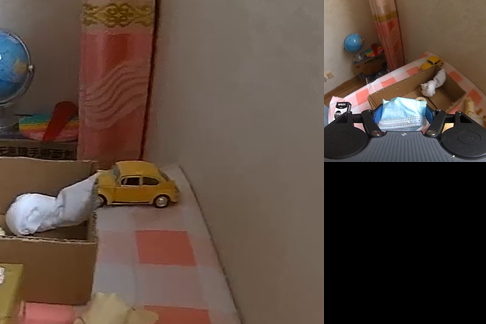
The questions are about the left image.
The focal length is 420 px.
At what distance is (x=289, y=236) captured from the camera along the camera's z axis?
294mm

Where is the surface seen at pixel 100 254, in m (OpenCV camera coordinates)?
(-0.058, 0.086, 0.392)

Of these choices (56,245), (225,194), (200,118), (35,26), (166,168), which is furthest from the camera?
(35,26)

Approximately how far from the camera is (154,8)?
86.3 centimetres

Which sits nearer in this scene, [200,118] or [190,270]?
[190,270]

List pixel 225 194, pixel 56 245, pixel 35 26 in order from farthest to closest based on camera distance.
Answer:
pixel 35 26
pixel 225 194
pixel 56 245

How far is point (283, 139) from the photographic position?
0.324 metres

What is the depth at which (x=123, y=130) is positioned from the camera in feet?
3.088

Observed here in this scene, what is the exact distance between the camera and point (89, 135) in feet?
3.029

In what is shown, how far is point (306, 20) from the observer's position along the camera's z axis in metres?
0.290

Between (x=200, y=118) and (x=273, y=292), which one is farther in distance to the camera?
(x=200, y=118)

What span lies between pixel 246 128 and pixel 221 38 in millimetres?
141

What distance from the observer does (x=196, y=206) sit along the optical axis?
0.511 metres

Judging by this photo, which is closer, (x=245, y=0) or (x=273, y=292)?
(x=273, y=292)

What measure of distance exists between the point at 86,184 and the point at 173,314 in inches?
5.39

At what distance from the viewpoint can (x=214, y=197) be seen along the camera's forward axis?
1.543 ft

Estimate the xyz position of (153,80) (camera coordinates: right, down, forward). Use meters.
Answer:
(-0.013, -0.177, 0.922)

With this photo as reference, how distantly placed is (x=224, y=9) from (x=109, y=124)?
501 mm

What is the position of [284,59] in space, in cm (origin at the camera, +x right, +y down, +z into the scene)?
(9.9, -8.4, 32.5)

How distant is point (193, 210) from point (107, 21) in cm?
49.2

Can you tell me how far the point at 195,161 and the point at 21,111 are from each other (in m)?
0.877

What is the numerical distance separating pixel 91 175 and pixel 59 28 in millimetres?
939

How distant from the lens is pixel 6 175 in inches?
15.95
